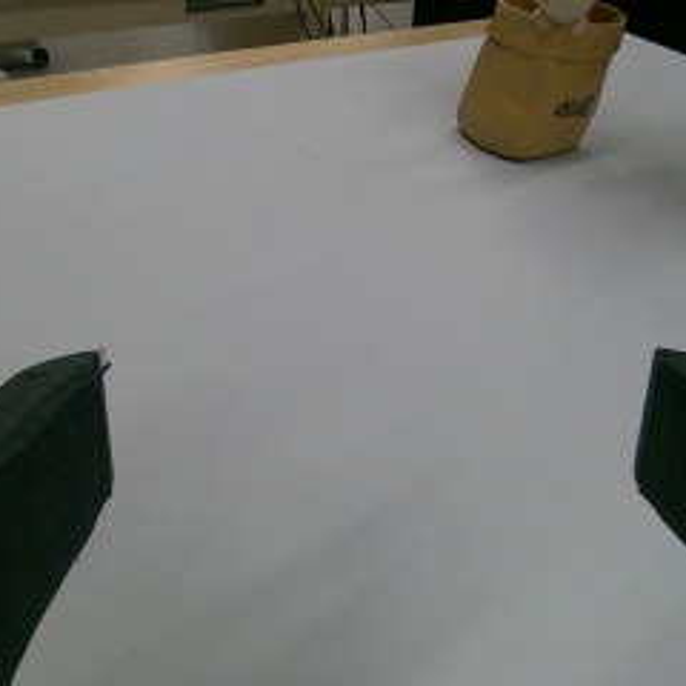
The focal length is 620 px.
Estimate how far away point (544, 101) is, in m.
0.348
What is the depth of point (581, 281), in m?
0.286
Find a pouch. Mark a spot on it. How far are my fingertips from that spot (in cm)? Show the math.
Where the fingertips would meet: at (362, 384), depth ≈ 11.4 cm
Pouch: at (530, 101), depth ≈ 34.9 cm
Ahead = object depth − fingertip depth = 34.9 − 11.4 = 23.5 cm
Right of the fingertips ≈ 11.5 cm
Down from the fingertips ≈ -14.4 cm
Straight-line distance = √(ahead² + right² + down²) = √(23.5² + 11.5² + (-14.4)²) = 29.9 cm
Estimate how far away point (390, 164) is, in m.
0.358
